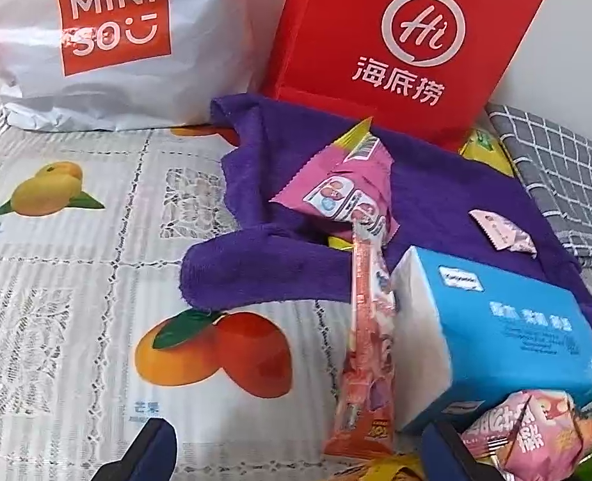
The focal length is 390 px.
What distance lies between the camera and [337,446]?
0.166 metres

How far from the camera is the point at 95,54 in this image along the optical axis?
26.2cm

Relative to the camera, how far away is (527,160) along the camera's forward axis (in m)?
0.433

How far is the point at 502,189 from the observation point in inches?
16.60

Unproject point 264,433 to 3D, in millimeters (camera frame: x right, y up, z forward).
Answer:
(-15, -90, 167)

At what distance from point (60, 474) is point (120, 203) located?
0.181m

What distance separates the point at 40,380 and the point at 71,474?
50mm

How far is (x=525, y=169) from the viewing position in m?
0.426

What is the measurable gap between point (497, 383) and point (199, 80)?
31.2 cm

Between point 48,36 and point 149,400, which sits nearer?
point 149,400

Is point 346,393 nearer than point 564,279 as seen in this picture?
Yes

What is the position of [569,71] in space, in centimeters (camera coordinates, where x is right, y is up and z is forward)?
(42.2, 29.7, 47.4)

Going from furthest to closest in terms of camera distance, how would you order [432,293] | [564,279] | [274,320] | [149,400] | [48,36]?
[564,279] > [48,36] > [274,320] > [432,293] > [149,400]

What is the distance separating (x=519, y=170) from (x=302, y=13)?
31.3 cm

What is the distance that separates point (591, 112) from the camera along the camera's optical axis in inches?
20.74

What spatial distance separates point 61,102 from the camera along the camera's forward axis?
0.287 metres

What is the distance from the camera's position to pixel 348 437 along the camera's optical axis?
165 millimetres

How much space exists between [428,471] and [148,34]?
0.325m

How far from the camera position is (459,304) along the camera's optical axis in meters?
0.186

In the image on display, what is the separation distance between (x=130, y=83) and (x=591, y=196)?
0.656 meters

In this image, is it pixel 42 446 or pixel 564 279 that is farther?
pixel 564 279

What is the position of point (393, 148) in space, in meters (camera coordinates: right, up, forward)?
(0.100, 0.100, 0.398)

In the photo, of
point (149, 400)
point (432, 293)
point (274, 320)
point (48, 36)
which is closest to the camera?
point (149, 400)
